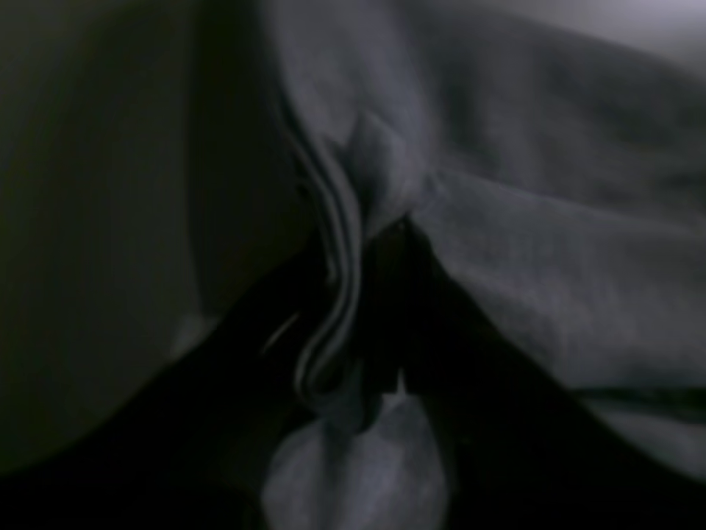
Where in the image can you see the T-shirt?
(623, 257)

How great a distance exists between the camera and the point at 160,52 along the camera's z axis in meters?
0.097

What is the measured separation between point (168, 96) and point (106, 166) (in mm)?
22

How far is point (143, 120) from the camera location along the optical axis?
0.319ft

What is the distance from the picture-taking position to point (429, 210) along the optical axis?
11.9cm

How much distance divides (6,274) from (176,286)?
0.036 metres

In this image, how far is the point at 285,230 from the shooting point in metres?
0.108

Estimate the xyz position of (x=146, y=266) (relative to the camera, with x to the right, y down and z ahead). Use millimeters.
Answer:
(-51, 0, 100)

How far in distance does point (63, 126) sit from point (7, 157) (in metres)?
0.013

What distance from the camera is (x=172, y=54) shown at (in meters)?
0.098

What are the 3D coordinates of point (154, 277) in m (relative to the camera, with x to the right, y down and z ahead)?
(-0.049, 0.003, 0.101)

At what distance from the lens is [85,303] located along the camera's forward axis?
97mm

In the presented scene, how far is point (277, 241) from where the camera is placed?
0.107m

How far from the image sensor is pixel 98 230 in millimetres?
97
